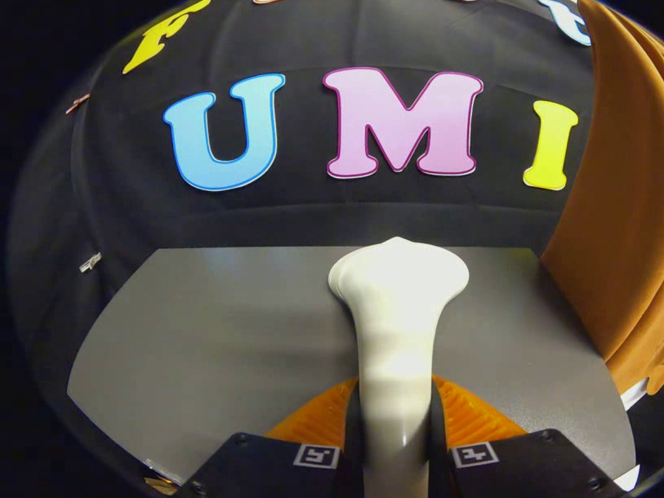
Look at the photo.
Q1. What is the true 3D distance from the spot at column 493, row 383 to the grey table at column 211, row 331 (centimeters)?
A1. 22.4 centimeters

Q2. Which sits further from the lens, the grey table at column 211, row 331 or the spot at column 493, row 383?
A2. the grey table at column 211, row 331

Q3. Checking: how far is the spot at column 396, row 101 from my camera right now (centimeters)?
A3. 49.8 centimeters

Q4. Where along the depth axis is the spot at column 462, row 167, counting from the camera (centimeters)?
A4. 56.9 centimeters

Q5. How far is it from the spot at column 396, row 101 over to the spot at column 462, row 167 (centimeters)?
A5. 24.6 centimeters

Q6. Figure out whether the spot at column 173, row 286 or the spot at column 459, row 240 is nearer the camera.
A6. the spot at column 173, row 286

